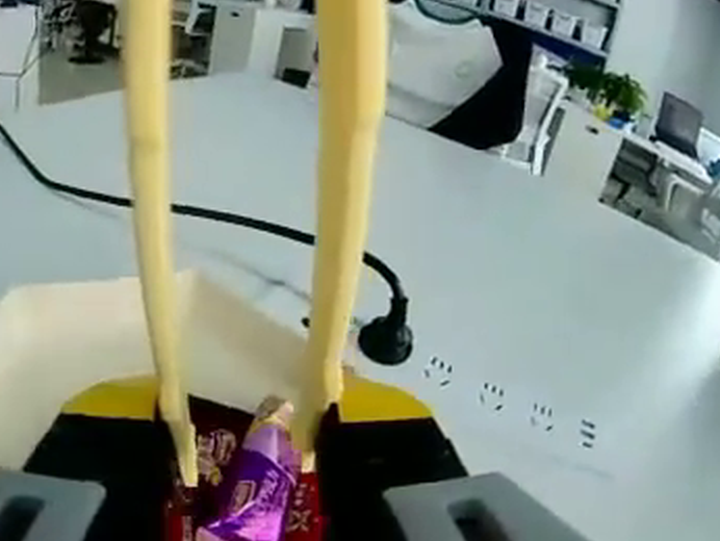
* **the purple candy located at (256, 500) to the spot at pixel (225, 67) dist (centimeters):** 330.0
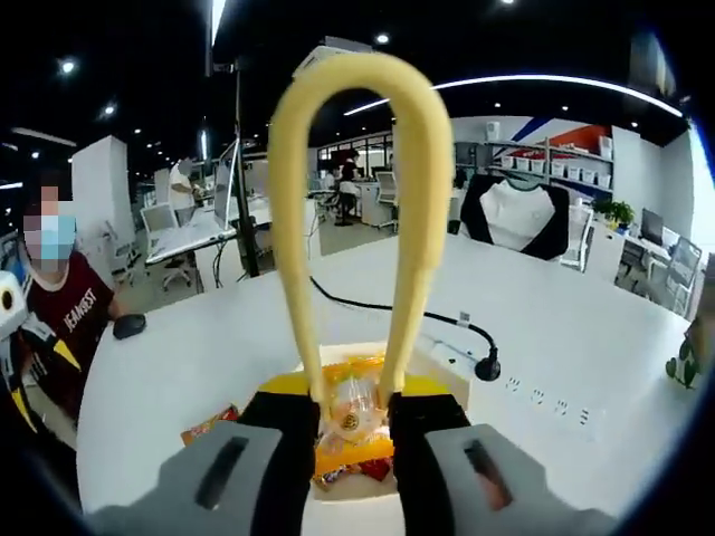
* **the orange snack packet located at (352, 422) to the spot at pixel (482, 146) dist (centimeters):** 407.2
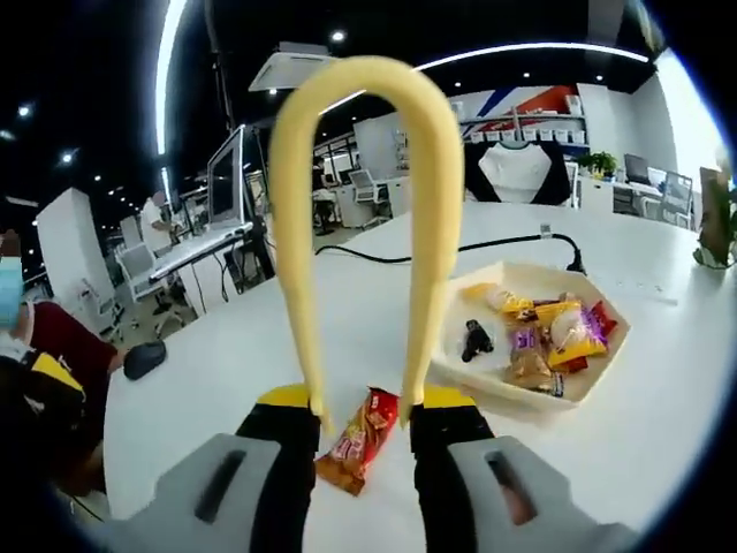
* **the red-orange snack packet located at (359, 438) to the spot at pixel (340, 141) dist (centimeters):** 618.7
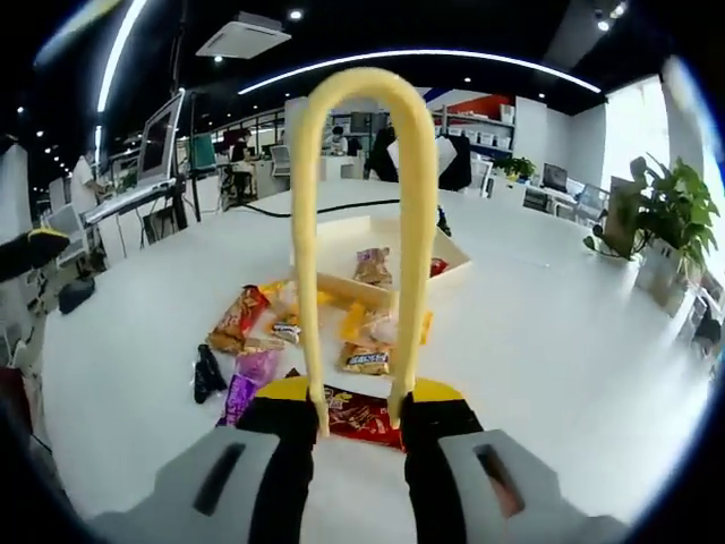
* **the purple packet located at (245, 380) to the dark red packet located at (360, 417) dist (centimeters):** 7.4
